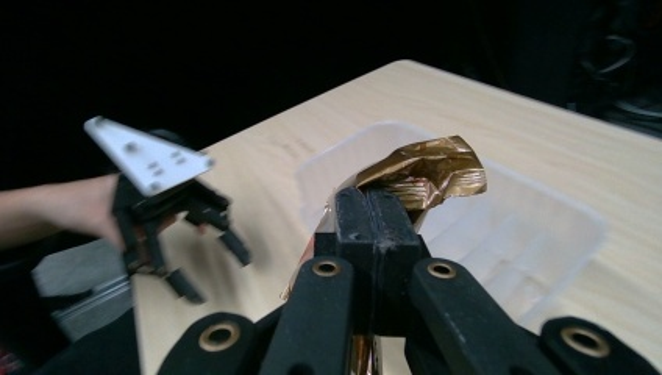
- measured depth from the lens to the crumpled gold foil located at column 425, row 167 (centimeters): 11.7
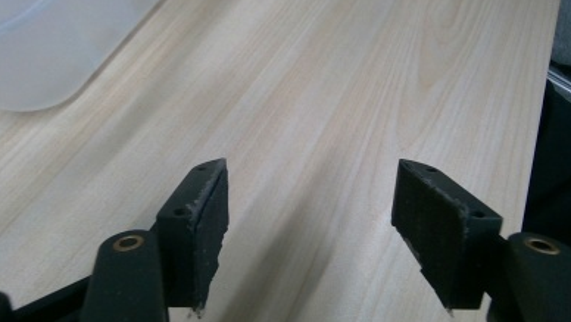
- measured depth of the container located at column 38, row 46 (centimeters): 13.7
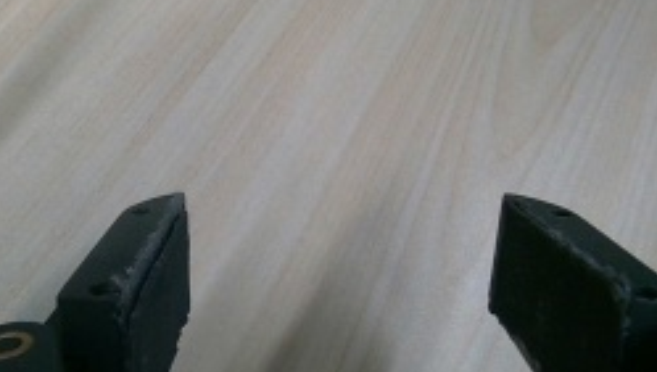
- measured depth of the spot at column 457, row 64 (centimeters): 16.8
